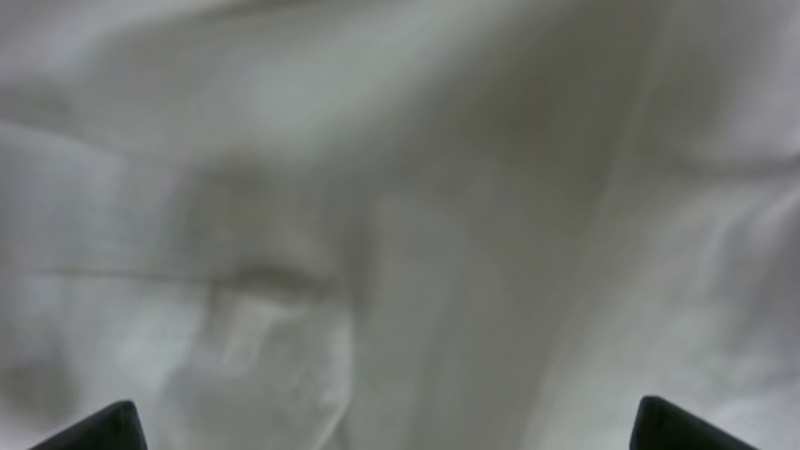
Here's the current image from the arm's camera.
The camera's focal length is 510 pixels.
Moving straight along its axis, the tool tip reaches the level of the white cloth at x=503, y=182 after 0.084 metres.
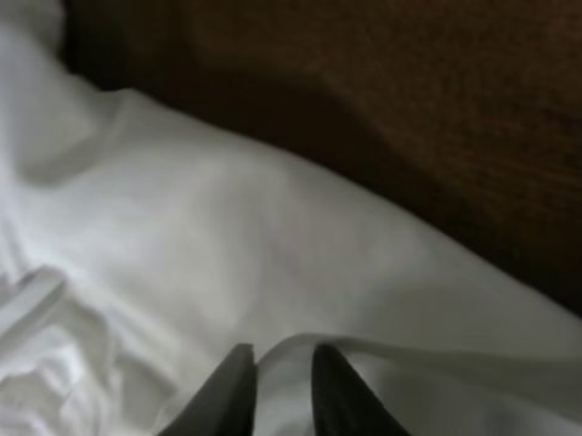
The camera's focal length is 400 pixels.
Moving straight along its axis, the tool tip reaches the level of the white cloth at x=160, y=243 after 0.040 metres.
